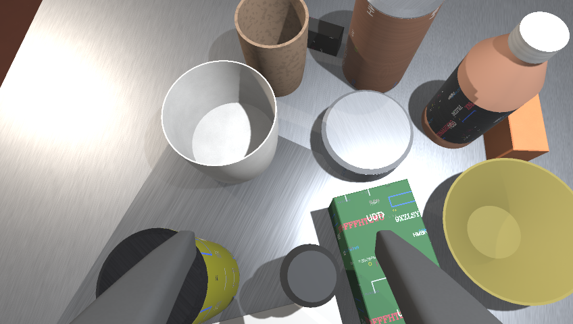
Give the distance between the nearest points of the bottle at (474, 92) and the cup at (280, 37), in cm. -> 13
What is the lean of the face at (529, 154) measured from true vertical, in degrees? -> 0
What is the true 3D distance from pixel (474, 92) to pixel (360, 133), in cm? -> 10
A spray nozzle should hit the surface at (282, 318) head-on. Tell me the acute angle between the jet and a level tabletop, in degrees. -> 90
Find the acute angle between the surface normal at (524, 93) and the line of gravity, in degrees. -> 61
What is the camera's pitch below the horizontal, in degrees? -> 73
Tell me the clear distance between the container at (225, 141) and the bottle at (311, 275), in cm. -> 8
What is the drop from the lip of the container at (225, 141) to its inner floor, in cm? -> 7
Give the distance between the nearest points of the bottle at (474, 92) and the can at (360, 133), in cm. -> 2
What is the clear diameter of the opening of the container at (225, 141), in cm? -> 9
